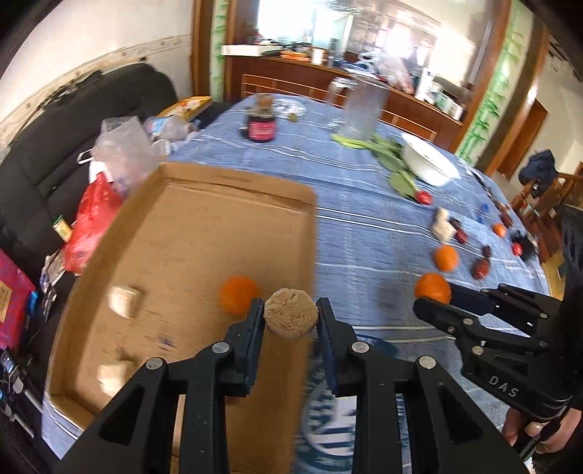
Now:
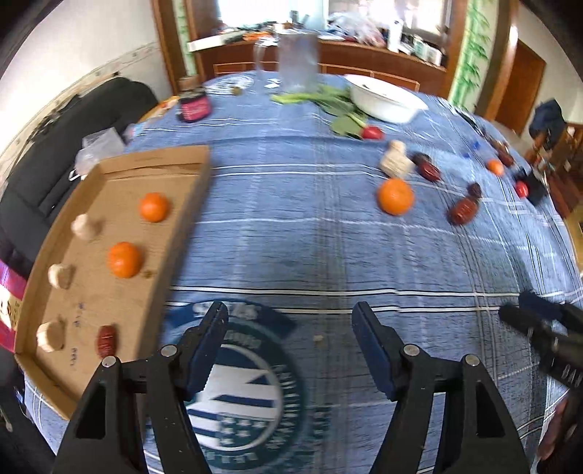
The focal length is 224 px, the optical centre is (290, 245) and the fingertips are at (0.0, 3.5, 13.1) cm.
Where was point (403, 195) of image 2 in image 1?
[453, 259]
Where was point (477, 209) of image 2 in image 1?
[488, 267]
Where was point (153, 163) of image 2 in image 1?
[238, 184]
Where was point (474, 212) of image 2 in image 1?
[487, 270]
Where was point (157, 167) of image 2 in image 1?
[242, 190]
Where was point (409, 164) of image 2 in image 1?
[451, 230]
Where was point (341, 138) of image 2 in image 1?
[403, 198]
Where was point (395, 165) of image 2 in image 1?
[444, 231]
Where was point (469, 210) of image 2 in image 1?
[485, 269]
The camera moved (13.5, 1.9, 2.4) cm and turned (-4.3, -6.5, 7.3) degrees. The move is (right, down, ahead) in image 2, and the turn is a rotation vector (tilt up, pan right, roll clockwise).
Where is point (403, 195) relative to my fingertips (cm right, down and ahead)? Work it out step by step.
Same point in image 1: (453, 259)
Lens distortion: too large to triangulate
Depth by eye ~ 18.7 cm
Right of the camera ~ 10.5 cm
Down from the camera ~ -4.7 cm
Offset = (right, down, depth) - fingertips = (10.5, -4.7, 18.7) - (0.0, 3.5, 13.1) = (10.5, -8.2, 5.6) cm
Between the fingers? no
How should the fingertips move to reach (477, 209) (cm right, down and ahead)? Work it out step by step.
Same point in image 1: (488, 267)
Lens distortion: too large to triangulate
Depth by eye ~ 19.3 cm
Right of the camera ~ 21.9 cm
Down from the camera ~ -4.3 cm
Offset = (right, down, depth) - fingertips = (21.9, -4.3, 19.3) - (0.0, 3.5, 13.1) = (21.9, -7.8, 6.2) cm
Between the fingers? no
